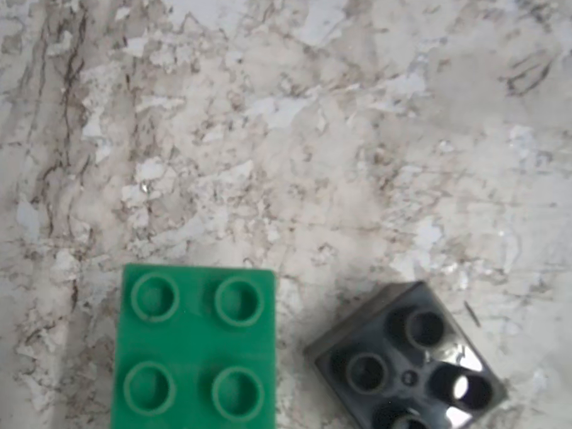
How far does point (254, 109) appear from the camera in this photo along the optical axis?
0.434ft

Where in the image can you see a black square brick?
[408, 378]

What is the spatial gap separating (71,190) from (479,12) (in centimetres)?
12.6

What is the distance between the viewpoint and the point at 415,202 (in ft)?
0.44

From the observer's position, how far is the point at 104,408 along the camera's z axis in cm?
11.1

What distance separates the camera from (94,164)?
123 millimetres

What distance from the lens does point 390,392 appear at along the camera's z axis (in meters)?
0.10

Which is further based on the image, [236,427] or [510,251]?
[510,251]

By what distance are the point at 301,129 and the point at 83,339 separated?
8.7 centimetres

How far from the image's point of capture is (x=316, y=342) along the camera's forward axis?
0.12 meters

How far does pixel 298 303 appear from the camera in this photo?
4.91 inches

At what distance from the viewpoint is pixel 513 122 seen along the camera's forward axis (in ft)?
0.46

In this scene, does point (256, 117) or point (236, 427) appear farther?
point (256, 117)

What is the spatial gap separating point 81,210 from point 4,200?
2.5cm

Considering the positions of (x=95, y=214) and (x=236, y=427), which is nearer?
(x=236, y=427)

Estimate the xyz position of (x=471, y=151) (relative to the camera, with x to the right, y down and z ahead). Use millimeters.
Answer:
(48, -15, 138)

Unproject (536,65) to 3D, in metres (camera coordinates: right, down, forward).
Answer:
(0.064, -0.036, 0.144)

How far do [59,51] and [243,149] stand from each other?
0.07 m
